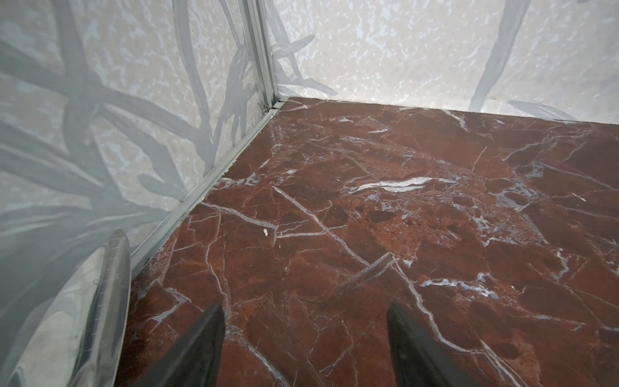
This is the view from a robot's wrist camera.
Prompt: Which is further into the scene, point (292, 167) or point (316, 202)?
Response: point (292, 167)

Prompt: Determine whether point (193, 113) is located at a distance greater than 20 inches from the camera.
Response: nope

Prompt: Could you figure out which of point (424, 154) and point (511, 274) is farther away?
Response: point (424, 154)

